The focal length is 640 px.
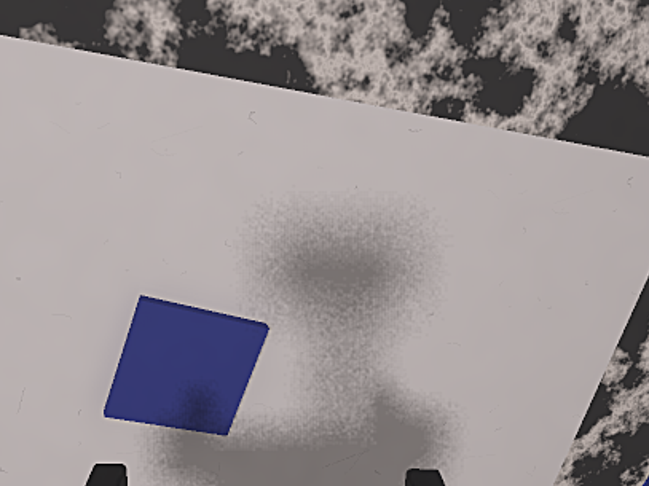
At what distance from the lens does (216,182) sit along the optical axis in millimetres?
233

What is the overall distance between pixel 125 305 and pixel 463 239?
14.1cm

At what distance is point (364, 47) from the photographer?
235 millimetres

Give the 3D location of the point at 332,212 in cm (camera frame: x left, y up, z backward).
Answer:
(-0.3, 1.2, -25.3)

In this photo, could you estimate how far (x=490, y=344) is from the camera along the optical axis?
0.993ft

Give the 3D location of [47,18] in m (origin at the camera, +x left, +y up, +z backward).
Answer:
(0.086, 0.070, -0.197)

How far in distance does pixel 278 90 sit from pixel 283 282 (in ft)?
0.24

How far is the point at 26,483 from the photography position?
0.815 ft

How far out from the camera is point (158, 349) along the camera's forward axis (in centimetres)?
24.2

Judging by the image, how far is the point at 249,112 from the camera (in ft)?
0.75

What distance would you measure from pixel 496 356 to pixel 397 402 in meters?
0.05

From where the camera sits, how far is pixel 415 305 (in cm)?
28.1

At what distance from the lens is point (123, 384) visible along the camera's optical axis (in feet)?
0.80
